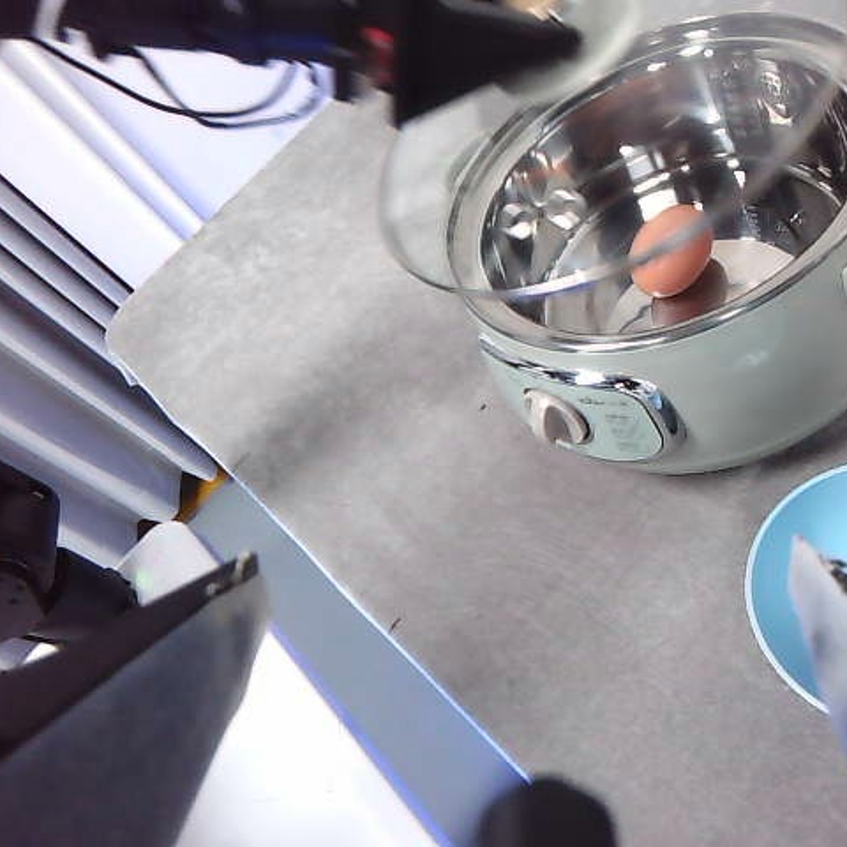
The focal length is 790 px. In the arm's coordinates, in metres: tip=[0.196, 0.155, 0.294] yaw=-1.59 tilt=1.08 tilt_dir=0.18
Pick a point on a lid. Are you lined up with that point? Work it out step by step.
Lid: at (593, 175)
Where the gripper would land, going straight down: below the image
Error right in the image ≈ -0.024 m
Error up in the image ≈ 0.355 m
Image right, in the arm's axes = (cos(yaw), sin(yaw)) = (cos(-1.59), sin(-1.59)) = (-0.019, -1.000)
Image up, in the arm's axes = (-sin(yaw), cos(yaw)) = (1.000, -0.019)
Move = error right × image right + error up × image up = -0.024 × (-0.019, -1.000) + 0.355 × (1.000, -0.019) = (0.355, 0.017) m
New position = tip + move = (0.196, 0.155) + (0.355, 0.017) = (0.551, 0.172) m
Distance to move = √(0.355² + 0.017²) = 0.355 m
Lined up (within 0.02 m)? 0.355 ≥ 0.02, so no
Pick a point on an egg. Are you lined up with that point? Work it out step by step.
Egg: at (667, 274)
Where the gripper would land, going straight down: below the image
Error right in the image ≈ 0.010 m
Error up in the image ≈ 0.280 m
Image right, in the arm's axes = (cos(yaw), sin(yaw)) = (cos(-1.59), sin(-1.59)) = (-0.019, -1.000)
Image up, in the arm's axes = (-sin(yaw), cos(yaw)) = (1.000, -0.019)
Move = error right × image right + error up × image up = 0.010 × (-0.019, -1.000) + 0.280 × (1.000, -0.019) = (0.280, -0.015) m
New position = tip + move = (0.196, 0.155) + (0.280, -0.015) = (0.476, 0.140) m
Distance to move = √(0.280² + (-0.015)²) = 0.280 m
Lined up (within 0.02 m)? 0.280 ≥ 0.02, so no
